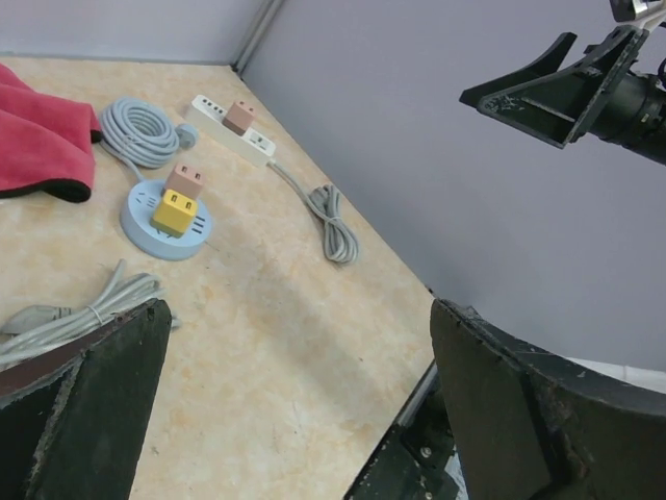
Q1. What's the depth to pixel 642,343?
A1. 79.8cm

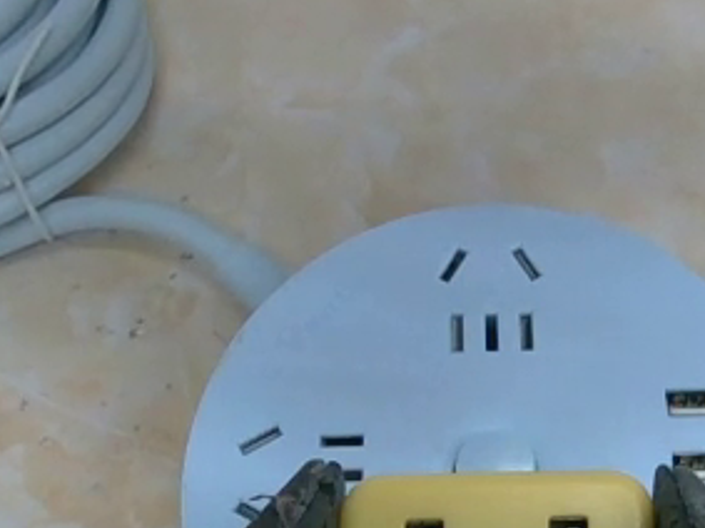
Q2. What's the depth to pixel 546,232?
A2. 20.5cm

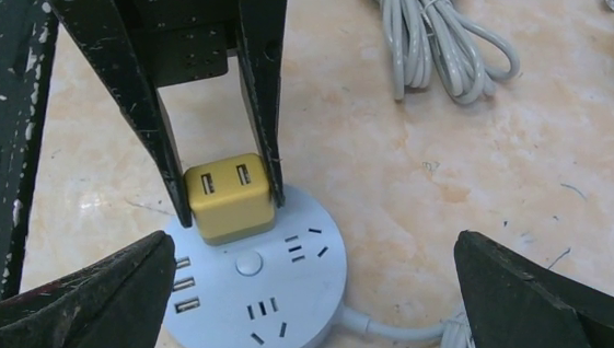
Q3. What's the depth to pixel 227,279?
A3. 25.7cm

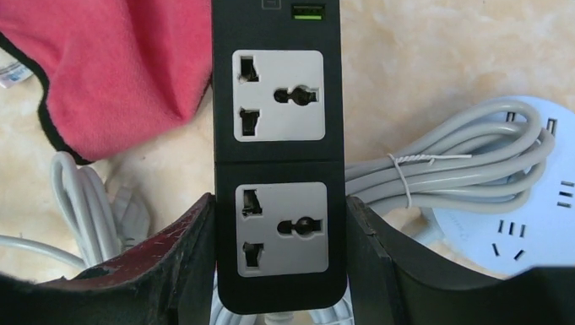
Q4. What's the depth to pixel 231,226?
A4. 12.5cm

